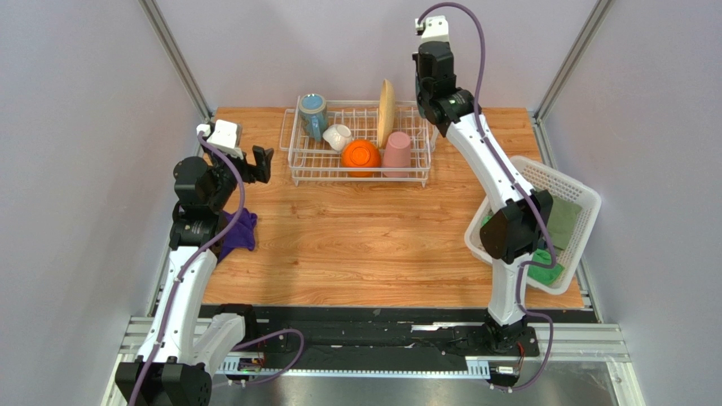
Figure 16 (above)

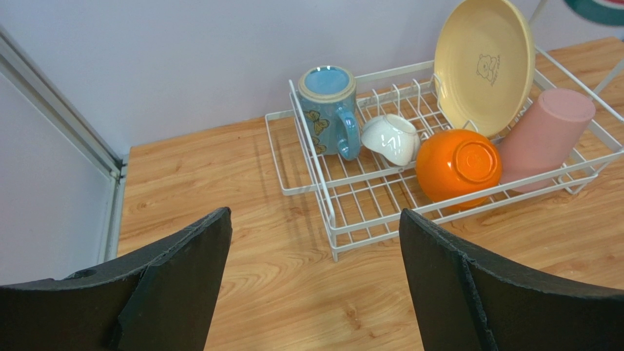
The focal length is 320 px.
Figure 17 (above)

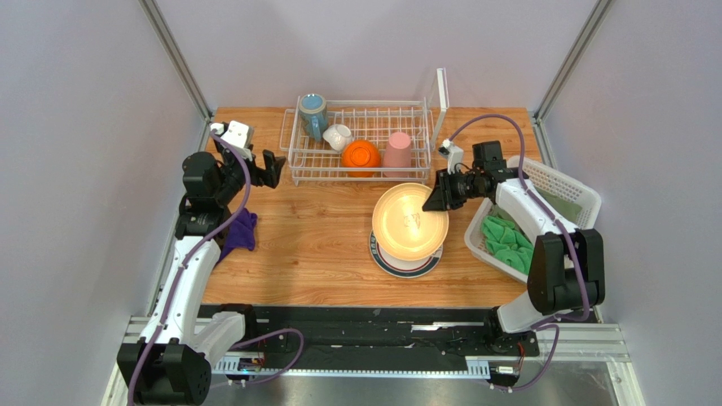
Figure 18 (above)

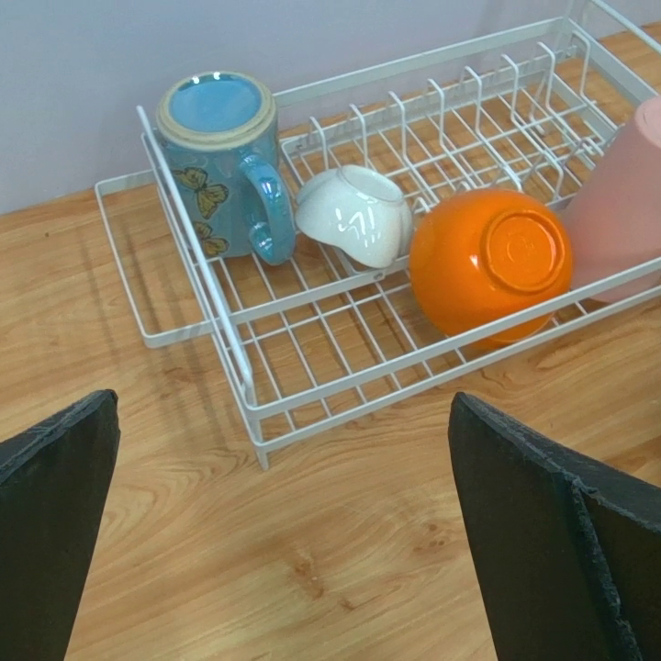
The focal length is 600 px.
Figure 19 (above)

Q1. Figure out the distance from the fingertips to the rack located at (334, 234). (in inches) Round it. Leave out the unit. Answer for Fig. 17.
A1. 10

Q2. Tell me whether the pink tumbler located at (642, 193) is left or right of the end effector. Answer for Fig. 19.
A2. right

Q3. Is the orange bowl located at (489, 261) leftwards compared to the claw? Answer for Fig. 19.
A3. no

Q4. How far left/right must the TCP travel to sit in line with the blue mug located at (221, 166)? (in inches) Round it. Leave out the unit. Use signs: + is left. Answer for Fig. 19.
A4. +2

